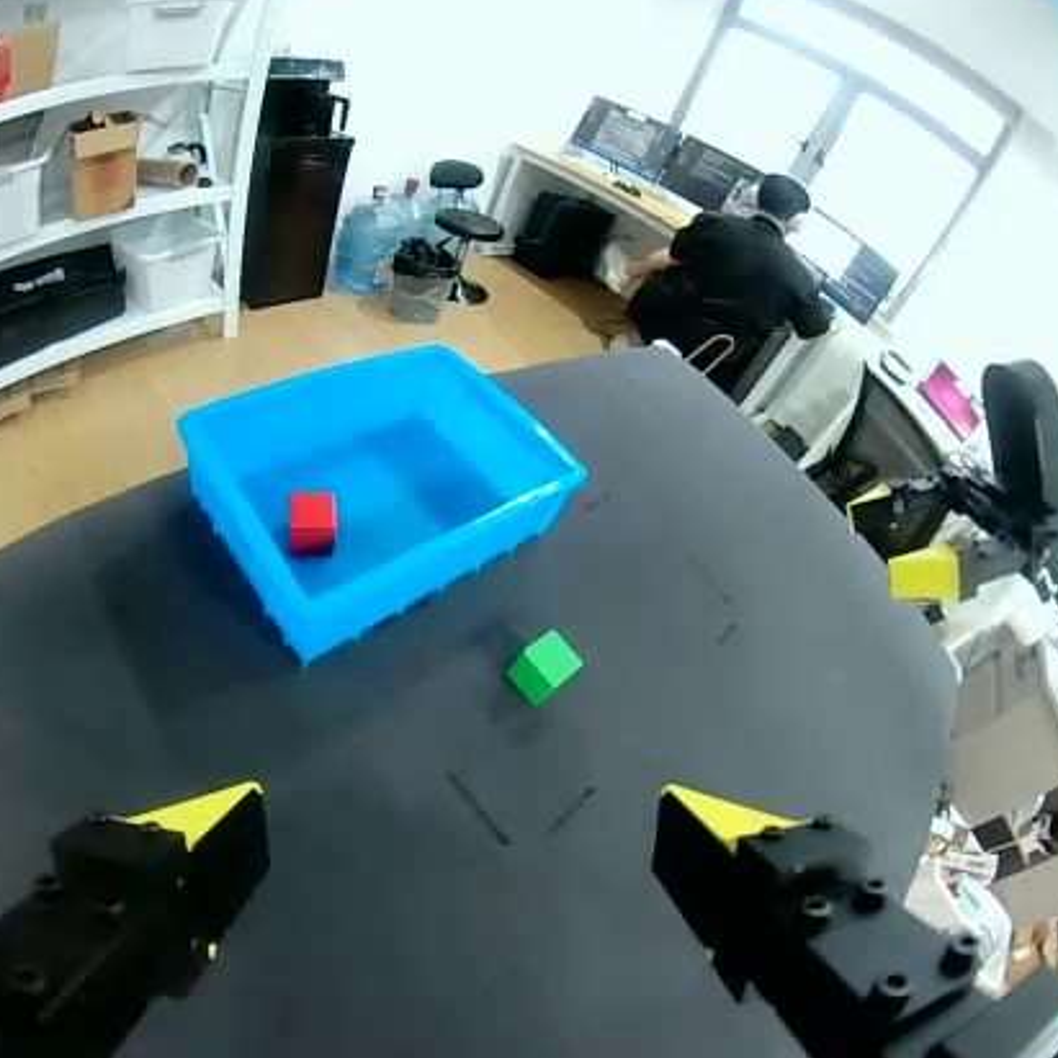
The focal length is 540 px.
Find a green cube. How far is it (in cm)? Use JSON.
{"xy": [547, 662], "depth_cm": 32.0}
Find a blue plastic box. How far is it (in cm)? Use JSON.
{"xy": [444, 474], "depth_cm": 42.2}
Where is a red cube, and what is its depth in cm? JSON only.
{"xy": [312, 526], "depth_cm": 32.2}
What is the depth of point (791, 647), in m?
0.439
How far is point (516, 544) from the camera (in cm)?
39.8
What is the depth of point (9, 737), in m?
0.219
